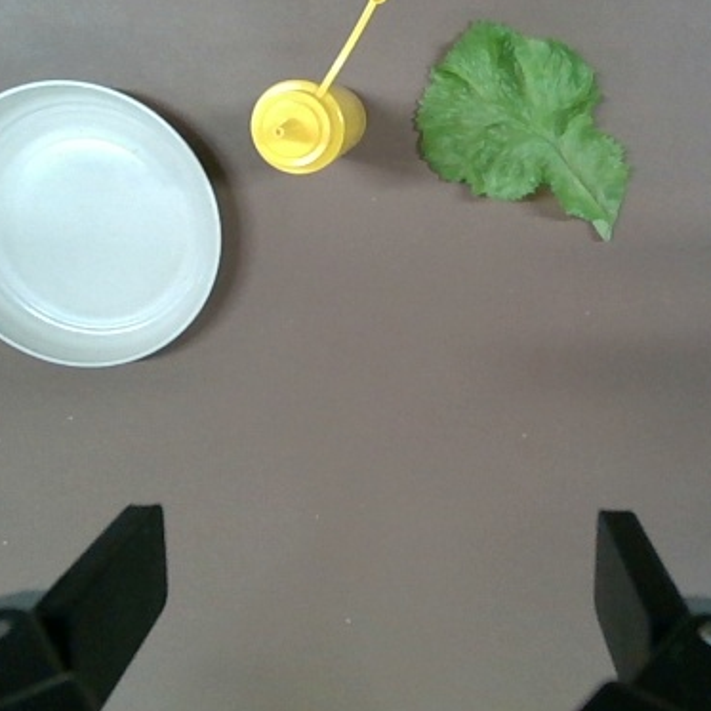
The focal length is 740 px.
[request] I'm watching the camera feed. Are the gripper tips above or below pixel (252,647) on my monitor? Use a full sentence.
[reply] In the image, the gripper tips are above pixel (252,647).
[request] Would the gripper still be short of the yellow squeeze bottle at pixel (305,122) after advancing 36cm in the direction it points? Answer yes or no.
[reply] no
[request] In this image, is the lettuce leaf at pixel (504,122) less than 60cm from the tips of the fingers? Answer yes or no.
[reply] yes
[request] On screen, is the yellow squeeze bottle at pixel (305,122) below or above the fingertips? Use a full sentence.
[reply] The yellow squeeze bottle at pixel (305,122) appears above the fingertips in the photo.
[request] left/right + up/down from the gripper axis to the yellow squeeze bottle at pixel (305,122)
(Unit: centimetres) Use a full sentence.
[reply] The alignment correction needed for the yellow squeeze bottle at pixel (305,122) in the gripper's frame is 5.1cm left and 10.2cm up.
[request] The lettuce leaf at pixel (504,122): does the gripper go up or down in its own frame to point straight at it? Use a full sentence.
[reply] To aim directly at the lettuce leaf at pixel (504,122), the end effector must shift, in its own frame, up.
